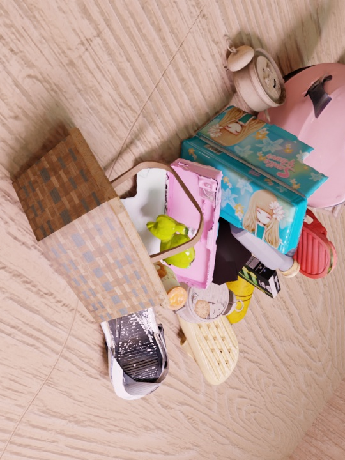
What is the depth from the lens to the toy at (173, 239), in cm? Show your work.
Edges: (160, 214), (187, 267)
True span across the view ~ 8.9 cm
Apparent span = sqrt((187 - 160)**2 + (267 - 214)**2) = 59 px
Focal length ~ 590 px
Distance from the camera = focal length * true span / apparent span = 590 * 8.9 / 59 = 89.0 cm
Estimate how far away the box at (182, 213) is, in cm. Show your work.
Edges: (181, 158), (181, 282)
True span across the view ~ 19.5 cm
Apparent span = 282 - 158 = 124 px
Distance from the camera = focal length * true span / apparent span = 590 * 19.5 / 124 = 92.8 cm
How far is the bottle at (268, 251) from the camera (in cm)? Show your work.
Edges: (230, 231), (299, 272)
True span across the view ~ 13.4 cm
Apparent span = sqrt((299 - 230)**2 + (272 - 231)**2) = 80 px
Distance from the camera = focal length * true span / apparent span = 590 * 13.4 / 80 = 98.8 cm
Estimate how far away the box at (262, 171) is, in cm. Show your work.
Edges: (182, 141), (306, 212)
True span across the view ~ 21.5 cm
Apparent span = sqrt((306 - 182)**2 + (212 - 141)**2) = 143 px
Distance from the camera = focal length * true span / apparent span = 590 * 21.5 / 143 = 88.7 cm
